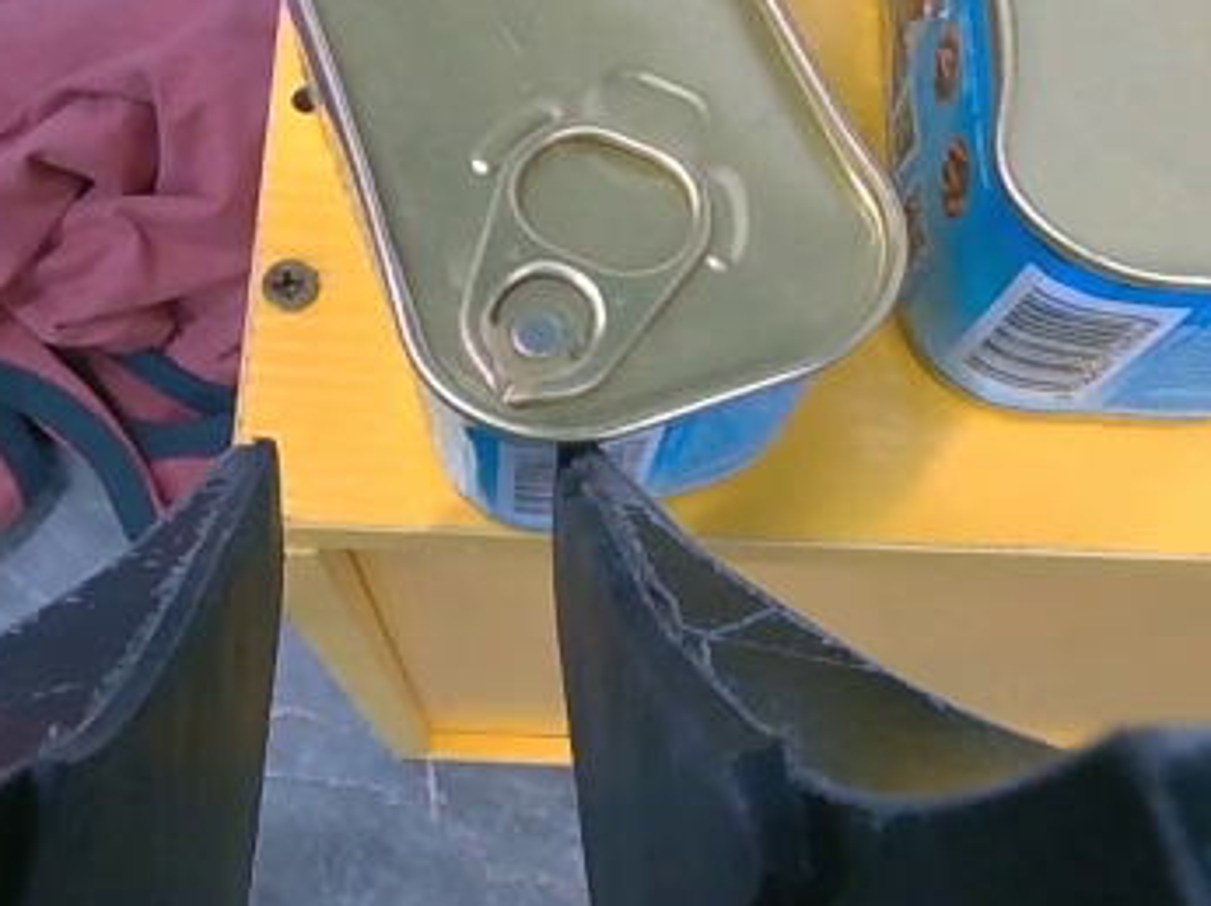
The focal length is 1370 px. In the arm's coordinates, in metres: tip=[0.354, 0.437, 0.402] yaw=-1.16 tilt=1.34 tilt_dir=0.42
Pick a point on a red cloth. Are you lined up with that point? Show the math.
Red cloth: pixel (29, 239)
Going straight down, the gripper lands at: (466, 834)
Error right in the image ≈ -0.161 m
Error up in the image ≈ 0.207 m
Image right, in the arm's axes = (cos(yaw), sin(yaw)) = (cos(-1.16), sin(-1.16)) = (0.399, -0.917)
Image up, in the arm's axes = (-sin(yaw), cos(yaw)) = (0.917, 0.399)
Move = error right · image right + error up · image up = -0.161 · (0.399, -0.917) + 0.207 · (0.917, 0.399) = (0.126, 0.230) m
Goal = tip + move = (0.354, 0.437) + (0.126, 0.230) = (0.480, 0.667) m
Length of the move = √(0.126² + 0.230²) = 0.262 m
Lined up (within 0.02 m)? 0.262 ≥ 0.02, so no
